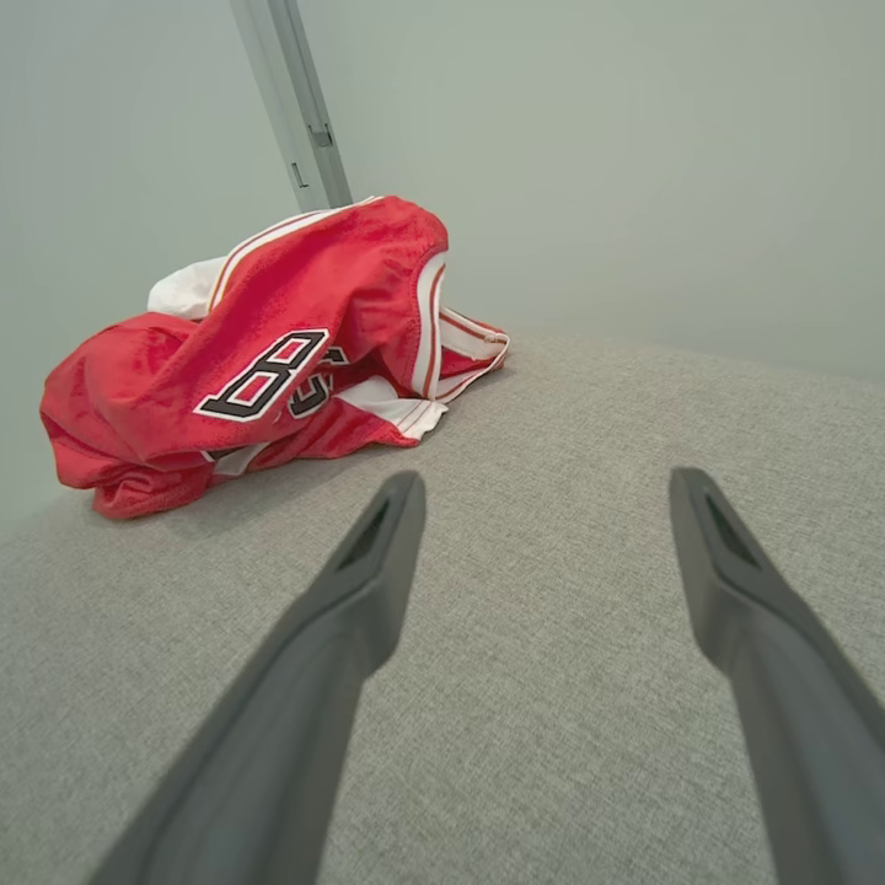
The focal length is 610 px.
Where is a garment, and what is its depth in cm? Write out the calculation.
Position in the image: (312, 364)
Edge pixels: (41, 412), (445, 307)
Span in the image = √((445 − 41)² + (412 − 307)²) = 417 px
Real span ≈ 23.6 cm
Depth = focal length × real span ÷ span in the image = 610 × 23.6 ÷ 417 = 34.5 cm
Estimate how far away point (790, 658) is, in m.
0.072
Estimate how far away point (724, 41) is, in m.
0.561
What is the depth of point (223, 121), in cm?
81.3
